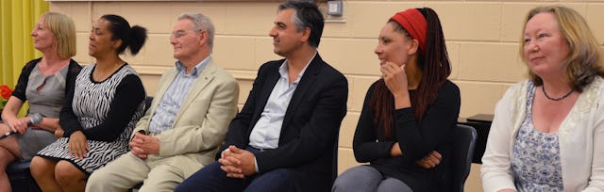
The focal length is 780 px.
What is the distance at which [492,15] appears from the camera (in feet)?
12.5

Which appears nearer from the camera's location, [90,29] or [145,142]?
[145,142]

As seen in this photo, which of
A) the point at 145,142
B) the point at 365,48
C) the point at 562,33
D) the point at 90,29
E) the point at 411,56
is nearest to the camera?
the point at 562,33

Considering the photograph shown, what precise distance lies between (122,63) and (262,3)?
38.6 inches

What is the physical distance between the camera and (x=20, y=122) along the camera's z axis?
12.2 feet

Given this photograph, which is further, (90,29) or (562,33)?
(90,29)

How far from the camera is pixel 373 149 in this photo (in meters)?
2.72

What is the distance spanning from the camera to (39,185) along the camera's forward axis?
3.51 metres

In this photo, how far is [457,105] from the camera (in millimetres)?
2674

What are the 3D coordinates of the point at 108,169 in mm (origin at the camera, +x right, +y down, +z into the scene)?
(-807, 308, 3236)

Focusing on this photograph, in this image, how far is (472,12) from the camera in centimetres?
386

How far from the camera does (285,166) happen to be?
288cm

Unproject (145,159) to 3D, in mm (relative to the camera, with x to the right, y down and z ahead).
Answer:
(-669, 273, 3334)

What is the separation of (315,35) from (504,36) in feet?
3.81

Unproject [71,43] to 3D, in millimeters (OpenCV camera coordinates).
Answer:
(-1181, -268, 3982)

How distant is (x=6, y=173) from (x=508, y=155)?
7.74 feet

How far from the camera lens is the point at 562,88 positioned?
2357 mm

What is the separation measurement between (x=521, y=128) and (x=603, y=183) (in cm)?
30

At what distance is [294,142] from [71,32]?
1679 millimetres

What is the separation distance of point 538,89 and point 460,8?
1500mm

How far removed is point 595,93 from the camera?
7.54 feet

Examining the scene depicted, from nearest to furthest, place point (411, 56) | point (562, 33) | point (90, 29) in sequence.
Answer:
point (562, 33)
point (411, 56)
point (90, 29)

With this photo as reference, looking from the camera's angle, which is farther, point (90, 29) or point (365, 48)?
point (90, 29)
